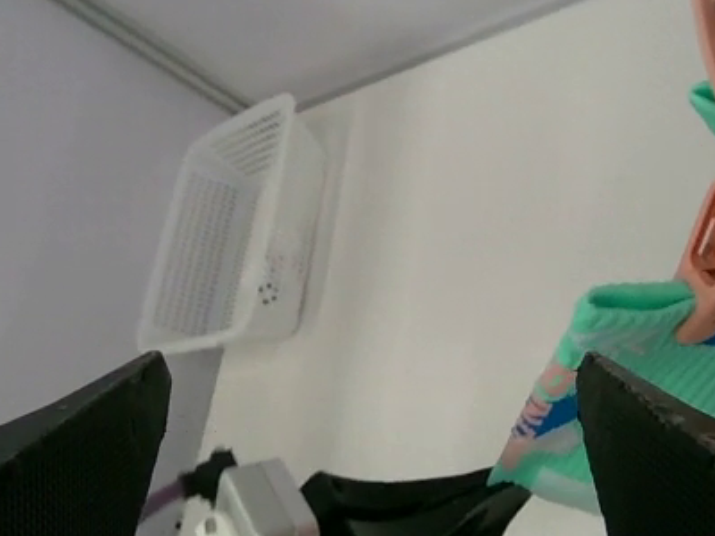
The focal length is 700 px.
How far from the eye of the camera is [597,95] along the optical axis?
0.722 metres

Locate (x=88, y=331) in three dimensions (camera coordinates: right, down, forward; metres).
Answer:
(-0.361, 0.085, 0.956)

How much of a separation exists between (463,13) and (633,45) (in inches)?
9.73

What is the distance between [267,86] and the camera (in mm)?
1126

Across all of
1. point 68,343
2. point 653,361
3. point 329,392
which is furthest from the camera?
point 68,343

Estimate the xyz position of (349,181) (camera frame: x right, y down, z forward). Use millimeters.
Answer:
(-10, -119, 962)

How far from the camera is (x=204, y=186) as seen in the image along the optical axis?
109.6 cm

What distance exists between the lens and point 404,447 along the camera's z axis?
722 mm

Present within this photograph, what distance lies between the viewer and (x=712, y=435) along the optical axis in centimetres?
9.6

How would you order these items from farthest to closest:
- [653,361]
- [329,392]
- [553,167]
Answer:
[329,392], [553,167], [653,361]

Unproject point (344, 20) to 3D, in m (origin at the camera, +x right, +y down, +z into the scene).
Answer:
(-0.018, -0.334, 0.944)

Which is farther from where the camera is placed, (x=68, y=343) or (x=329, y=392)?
(x=68, y=343)

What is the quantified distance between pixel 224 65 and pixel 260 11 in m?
0.161

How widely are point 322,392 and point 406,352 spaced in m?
0.130

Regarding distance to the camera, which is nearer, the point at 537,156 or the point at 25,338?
the point at 537,156

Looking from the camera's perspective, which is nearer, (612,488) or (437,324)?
(612,488)

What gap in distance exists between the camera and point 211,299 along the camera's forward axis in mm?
1055

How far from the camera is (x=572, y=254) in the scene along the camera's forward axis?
67.0cm

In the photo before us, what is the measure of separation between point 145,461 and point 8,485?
0.050 metres

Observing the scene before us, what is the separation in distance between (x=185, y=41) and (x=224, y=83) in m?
0.102

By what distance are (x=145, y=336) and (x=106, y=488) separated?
90.7 centimetres

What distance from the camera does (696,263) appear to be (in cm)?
20.2

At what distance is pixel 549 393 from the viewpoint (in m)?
0.245
